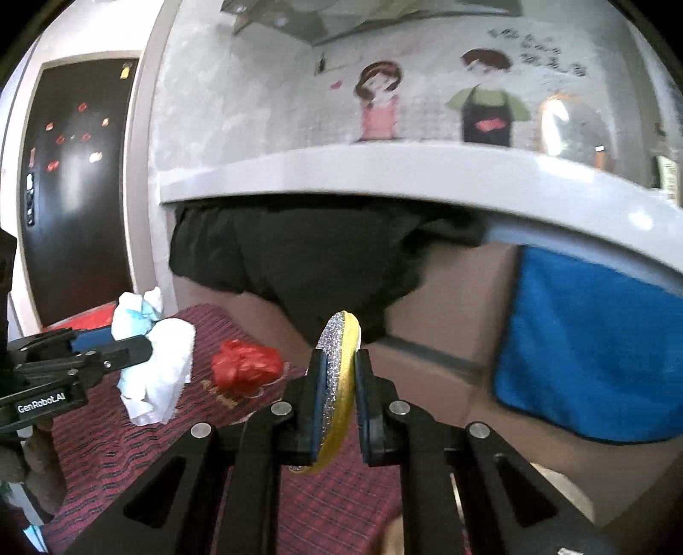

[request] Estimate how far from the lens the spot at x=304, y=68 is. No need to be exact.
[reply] 868 mm from the camera.
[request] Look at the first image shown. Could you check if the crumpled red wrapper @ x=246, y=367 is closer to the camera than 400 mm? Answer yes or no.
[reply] Yes
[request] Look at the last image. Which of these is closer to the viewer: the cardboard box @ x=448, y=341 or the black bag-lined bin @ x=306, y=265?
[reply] The cardboard box.
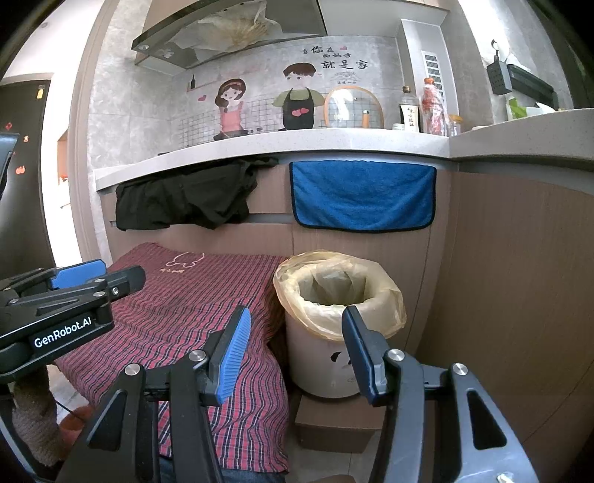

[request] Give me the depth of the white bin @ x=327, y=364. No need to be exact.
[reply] Maybe 416 mm.
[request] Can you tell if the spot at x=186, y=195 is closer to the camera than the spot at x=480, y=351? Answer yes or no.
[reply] No
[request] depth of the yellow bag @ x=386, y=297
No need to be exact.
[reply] Its depth is about 409 mm.
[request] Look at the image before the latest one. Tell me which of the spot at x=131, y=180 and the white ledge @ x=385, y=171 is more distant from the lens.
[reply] The spot at x=131, y=180 is more distant.
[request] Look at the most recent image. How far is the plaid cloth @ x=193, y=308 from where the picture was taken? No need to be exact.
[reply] Approximately 402 mm.
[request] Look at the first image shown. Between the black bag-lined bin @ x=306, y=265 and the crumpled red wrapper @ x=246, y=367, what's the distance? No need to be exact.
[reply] It's about 168 mm.
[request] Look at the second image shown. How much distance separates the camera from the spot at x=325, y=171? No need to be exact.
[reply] Maybe 519 mm.
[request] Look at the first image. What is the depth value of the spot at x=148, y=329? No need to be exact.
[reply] About 148 mm.
